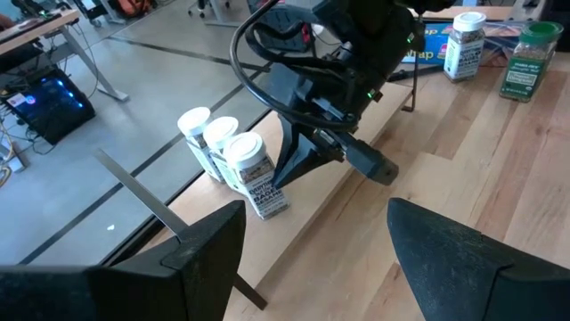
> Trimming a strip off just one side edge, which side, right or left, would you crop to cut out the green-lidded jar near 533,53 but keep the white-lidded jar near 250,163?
Right.
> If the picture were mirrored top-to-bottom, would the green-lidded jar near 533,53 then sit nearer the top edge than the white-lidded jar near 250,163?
No.
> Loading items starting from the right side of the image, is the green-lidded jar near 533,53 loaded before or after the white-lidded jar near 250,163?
Before.
